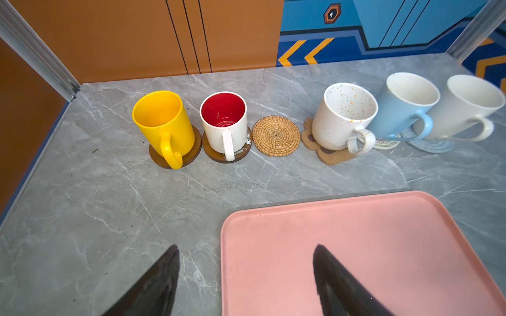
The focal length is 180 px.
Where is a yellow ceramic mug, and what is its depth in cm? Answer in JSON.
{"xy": [159, 113], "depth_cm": 33.5}
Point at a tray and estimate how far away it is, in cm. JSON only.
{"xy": [394, 236], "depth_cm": 28.8}
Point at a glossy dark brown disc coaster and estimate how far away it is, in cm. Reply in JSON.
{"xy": [190, 156], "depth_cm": 36.3}
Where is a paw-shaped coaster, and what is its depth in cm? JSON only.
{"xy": [331, 157], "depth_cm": 36.3}
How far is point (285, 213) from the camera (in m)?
0.310
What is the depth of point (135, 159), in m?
0.374
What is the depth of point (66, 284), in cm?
26.5
